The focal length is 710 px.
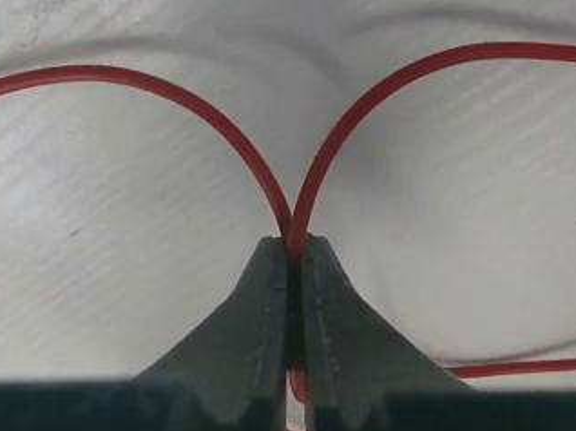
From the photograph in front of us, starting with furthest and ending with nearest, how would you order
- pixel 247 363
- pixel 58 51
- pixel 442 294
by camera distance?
pixel 442 294 > pixel 58 51 > pixel 247 363

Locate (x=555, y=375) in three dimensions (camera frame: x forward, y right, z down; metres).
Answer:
(0.207, 0.078, 0.046)

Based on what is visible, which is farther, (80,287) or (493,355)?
(493,355)

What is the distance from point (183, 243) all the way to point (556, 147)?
0.090 metres

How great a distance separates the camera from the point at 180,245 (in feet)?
0.563

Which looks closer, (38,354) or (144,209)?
(144,209)

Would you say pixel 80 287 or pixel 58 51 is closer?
pixel 58 51

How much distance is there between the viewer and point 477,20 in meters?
0.138

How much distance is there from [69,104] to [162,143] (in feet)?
0.068

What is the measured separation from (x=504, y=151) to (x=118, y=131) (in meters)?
0.086

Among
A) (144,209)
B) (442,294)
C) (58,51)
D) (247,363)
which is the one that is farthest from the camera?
(442,294)

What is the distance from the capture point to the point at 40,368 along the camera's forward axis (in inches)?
7.76

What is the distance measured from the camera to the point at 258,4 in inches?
5.28

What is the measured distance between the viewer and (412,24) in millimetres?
138

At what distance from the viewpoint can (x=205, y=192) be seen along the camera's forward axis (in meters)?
0.162

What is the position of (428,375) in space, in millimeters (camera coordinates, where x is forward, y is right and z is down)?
(81, 16, 18)

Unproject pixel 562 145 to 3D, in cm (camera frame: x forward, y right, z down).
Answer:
(15.8, 6.2, -1.6)

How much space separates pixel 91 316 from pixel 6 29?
80mm

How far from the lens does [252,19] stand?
0.446 feet

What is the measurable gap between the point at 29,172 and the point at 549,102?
115 mm

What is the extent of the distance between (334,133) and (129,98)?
0.144 ft

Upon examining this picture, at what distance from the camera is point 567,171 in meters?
0.163

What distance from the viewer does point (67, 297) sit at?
0.181 meters
